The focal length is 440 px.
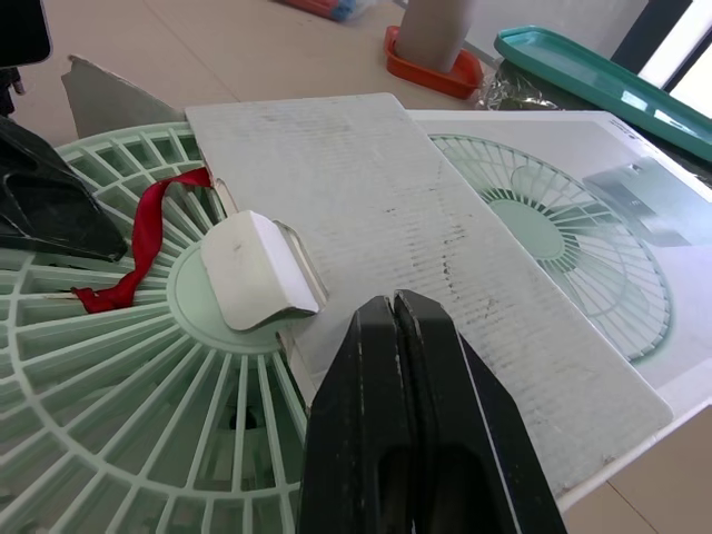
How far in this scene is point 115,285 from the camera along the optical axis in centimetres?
10.7

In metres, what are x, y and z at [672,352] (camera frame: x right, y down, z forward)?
(0.099, 0.026, 0.134)

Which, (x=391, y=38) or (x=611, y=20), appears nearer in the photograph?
(x=391, y=38)

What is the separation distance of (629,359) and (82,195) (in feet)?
0.52

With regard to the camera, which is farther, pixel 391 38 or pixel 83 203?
pixel 391 38

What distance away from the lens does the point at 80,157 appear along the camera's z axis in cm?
12.2

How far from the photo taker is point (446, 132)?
19.2 centimetres

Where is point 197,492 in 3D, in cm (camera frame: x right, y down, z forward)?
(-3.0, 4.2, 8.2)

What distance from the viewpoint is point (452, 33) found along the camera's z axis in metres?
0.43

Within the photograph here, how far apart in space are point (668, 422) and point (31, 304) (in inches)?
6.02

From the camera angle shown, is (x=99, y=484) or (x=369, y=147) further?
(x=369, y=147)

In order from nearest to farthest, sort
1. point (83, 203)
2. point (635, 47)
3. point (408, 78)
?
point (83, 203) < point (408, 78) < point (635, 47)

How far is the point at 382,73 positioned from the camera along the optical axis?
43.7cm

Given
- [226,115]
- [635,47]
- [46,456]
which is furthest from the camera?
[635,47]

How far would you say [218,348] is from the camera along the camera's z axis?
10.0 cm

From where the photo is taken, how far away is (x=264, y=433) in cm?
9.4

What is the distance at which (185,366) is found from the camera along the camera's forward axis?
96mm

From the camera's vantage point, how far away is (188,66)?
0.33 m

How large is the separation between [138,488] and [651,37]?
2.338ft

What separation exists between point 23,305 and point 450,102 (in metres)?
0.42

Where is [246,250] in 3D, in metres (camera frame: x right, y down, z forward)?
(-0.026, -0.004, 0.106)

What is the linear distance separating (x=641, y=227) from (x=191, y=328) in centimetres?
18.0

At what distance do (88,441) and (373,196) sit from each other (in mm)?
98
